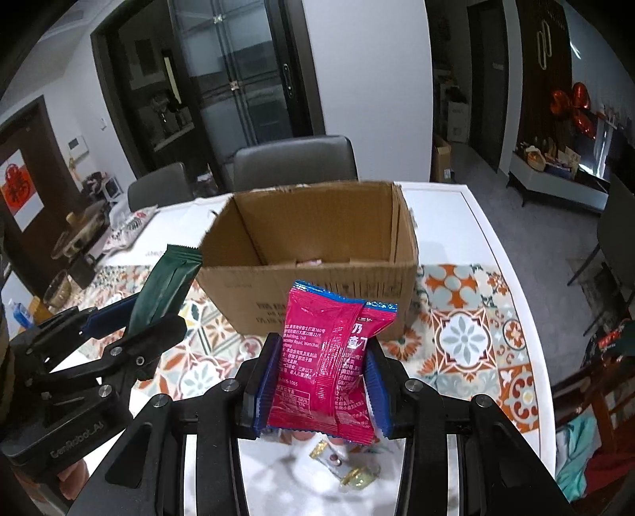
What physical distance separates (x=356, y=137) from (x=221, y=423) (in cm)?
140.0

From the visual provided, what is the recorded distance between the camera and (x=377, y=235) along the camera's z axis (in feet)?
1.163

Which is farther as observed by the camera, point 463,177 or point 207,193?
point 207,193

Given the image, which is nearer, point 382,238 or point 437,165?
point 382,238

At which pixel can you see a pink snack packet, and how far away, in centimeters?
[326,369], 9.6 centimeters

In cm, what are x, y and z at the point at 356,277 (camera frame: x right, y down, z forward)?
(3.1, 0.3, 21.0)

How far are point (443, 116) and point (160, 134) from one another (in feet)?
11.936

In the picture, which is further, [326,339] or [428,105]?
[428,105]

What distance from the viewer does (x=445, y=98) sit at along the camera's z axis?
2.358m

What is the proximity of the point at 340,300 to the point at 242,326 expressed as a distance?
0.243 meters

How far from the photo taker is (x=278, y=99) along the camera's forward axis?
1.145 m

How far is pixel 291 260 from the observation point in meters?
0.415

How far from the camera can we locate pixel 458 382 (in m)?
0.251

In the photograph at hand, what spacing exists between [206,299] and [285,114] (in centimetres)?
128.1

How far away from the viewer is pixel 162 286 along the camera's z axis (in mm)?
136

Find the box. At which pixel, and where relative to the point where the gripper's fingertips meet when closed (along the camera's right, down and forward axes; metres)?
(318, 254), offset (-0.006, -0.067, 0.269)

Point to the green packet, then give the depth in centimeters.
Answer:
[163, 290], 13.4 centimeters

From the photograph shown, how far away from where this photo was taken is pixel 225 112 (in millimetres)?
1225

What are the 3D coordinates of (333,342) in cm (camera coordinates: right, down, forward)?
(0.5, 3.0, 10.3)

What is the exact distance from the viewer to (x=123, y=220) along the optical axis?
62.1 cm
